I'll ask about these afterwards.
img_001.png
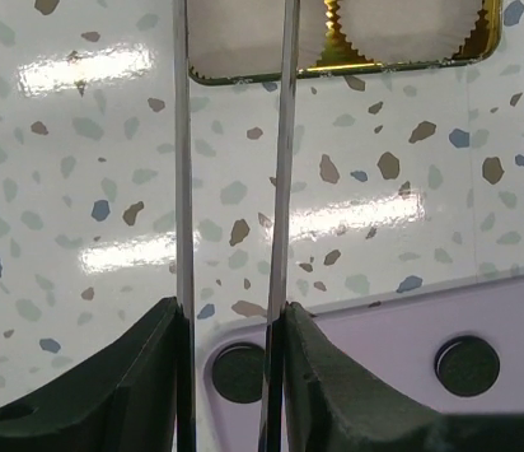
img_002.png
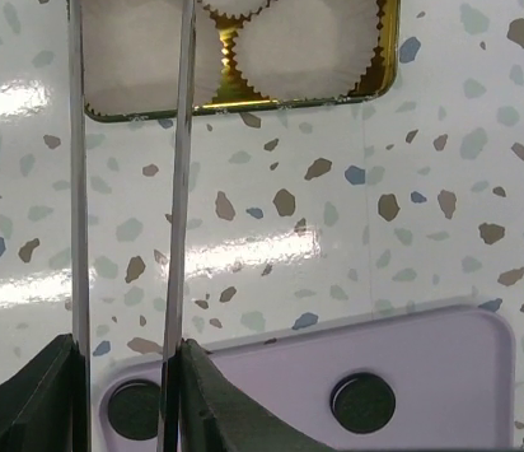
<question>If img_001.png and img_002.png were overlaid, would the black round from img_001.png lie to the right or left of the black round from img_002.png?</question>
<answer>right</answer>
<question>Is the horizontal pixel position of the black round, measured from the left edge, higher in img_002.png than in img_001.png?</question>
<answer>no</answer>
